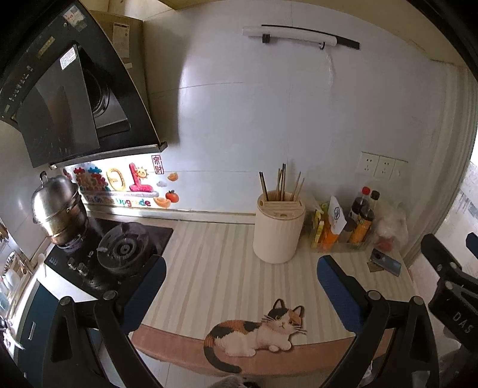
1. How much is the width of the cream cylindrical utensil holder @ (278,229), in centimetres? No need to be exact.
about 13 centimetres
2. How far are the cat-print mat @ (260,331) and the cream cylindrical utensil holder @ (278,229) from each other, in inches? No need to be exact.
about 11 inches
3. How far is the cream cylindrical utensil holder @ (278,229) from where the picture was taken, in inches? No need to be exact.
about 18 inches
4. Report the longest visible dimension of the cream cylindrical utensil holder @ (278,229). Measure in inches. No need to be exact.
about 9 inches
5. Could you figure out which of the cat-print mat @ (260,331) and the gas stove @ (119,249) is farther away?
the gas stove
